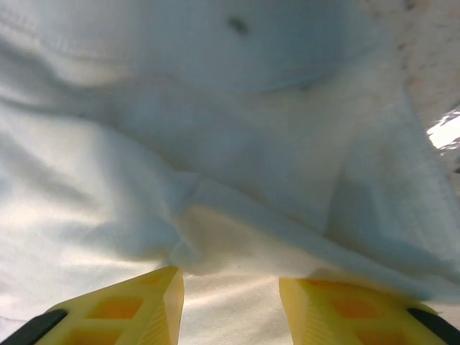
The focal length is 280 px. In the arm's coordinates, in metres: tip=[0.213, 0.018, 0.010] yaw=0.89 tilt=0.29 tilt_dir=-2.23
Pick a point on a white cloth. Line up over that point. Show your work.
White cloth: at (238, 143)
Where the gripper would land: (235, 278)
Gap right in the image ≈ 0.001 m
Gap up in the image ≈ 0.047 m
Image right, in the arm's axes = (cos(yaw), sin(yaw)) = (cos(0.89), sin(0.89)) = (0.629, 0.777)
Image up, in the arm's axes = (-sin(yaw), cos(yaw)) = (-0.777, 0.629)
Move = gap right × image right + gap up × image up = 0.001 × (0.629, 0.777) + 0.047 × (-0.777, 0.629) = (-0.036, 0.030) m
Target = tip + move = (0.213, 0.018) + (-0.036, 0.030) = (0.177, 0.048) m
Length of the move = √((-0.036)² + 0.030²) = 0.047 m
Already lined up (within 0.02 m)? 0.047 ≥ 0.02, so no
